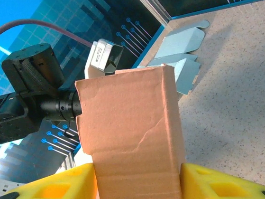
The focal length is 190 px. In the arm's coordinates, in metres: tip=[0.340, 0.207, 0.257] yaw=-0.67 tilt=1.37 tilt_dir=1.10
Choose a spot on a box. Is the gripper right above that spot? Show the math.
Box: pixel (131, 131)
Going straight down, the gripper lands at: (138, 172)
Offset right in the picture ≈ 0.012 m (as if seen from straight overhead; perspective puts the point's pixel left of the landing spot)
Offset up in the picture ≈ 0.009 m
Picture right, in the arm's axes = (cos(yaw), sin(yaw)) = (cos(-0.67), sin(-0.67)) = (0.784, -0.621)
Picture up, in the arm's axes = (-sin(yaw), cos(yaw)) = (0.621, 0.784)
Move = offset right * picture right + offset up * picture up = 0.012 * (0.784, -0.621) + 0.009 * (0.621, 0.784) = (0.015, 0.000) m
New position = tip + move = (0.340, 0.207) + (0.015, 0.000) = (0.355, 0.207) m
Distance to move = sqrt(0.015^2 + 0.000^2) = 0.015 m
Lined up (within 0.02 m)? 0.015 < 0.02, so yes
